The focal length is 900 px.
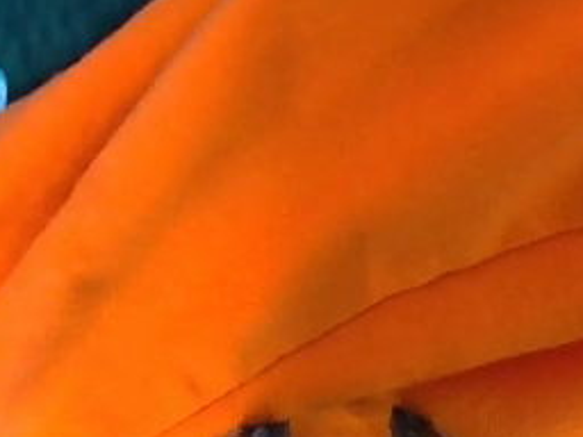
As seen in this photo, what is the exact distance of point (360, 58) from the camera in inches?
4.74

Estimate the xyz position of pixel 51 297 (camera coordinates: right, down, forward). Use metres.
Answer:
(-0.035, 0.012, 0.131)

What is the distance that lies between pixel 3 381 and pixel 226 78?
5.8 centimetres

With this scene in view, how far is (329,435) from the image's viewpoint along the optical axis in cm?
13.9

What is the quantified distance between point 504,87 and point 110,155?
0.178 feet

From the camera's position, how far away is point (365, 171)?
12.4 cm

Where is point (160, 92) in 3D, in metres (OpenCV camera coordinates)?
(-0.017, -0.017, 0.123)

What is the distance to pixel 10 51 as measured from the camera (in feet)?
0.446

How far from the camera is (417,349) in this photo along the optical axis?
0.130 meters

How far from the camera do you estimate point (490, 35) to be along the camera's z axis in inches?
4.65

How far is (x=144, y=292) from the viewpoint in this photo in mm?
130

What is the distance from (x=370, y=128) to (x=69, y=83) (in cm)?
4.3

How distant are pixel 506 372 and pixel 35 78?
0.270 feet

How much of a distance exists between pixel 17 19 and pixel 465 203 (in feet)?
0.228

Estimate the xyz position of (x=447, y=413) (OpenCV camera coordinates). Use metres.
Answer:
(0.024, 0.030, 0.133)

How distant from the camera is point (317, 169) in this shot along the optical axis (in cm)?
12.4

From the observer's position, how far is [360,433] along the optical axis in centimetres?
13.9
